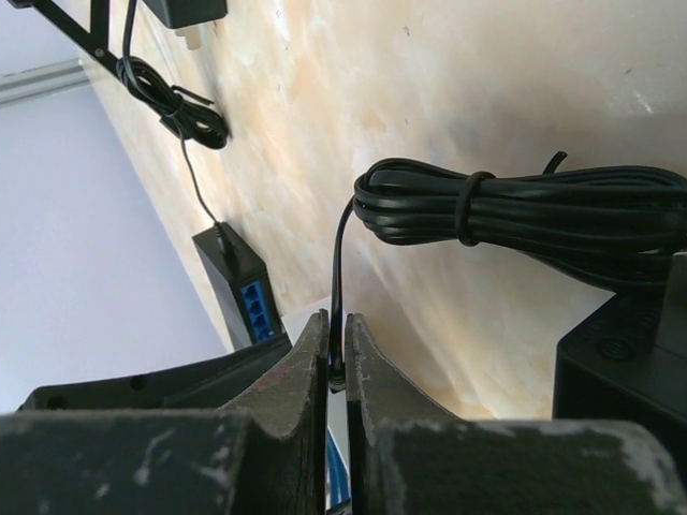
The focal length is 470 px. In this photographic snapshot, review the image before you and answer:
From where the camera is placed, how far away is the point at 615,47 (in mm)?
74

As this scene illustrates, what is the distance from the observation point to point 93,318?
716mm

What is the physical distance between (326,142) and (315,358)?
0.093 meters

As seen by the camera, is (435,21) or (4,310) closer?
(435,21)

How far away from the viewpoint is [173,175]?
450 mm

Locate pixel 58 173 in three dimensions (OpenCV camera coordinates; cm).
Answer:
(-43.5, -12.9, 71.3)

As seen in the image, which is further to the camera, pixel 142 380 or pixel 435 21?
pixel 142 380

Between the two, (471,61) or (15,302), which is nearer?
(471,61)

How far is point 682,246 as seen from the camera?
0.069 meters

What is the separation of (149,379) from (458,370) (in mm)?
139

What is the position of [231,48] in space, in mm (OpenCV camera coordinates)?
(-49, -92, 204)

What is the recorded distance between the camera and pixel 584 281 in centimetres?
8.2

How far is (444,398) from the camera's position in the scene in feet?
0.587

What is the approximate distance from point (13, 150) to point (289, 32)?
2.356 ft

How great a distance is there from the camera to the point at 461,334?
14.9 cm

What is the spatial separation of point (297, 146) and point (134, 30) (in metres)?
0.228

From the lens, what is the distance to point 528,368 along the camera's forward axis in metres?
0.128

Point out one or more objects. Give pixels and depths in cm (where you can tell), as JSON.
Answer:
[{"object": "small black box", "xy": [244, 288], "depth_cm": 31.2}, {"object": "coil", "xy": [542, 209], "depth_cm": 8.0}, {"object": "adapter", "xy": [671, 365], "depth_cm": 6.3}, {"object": "thin cord", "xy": [338, 258]}]
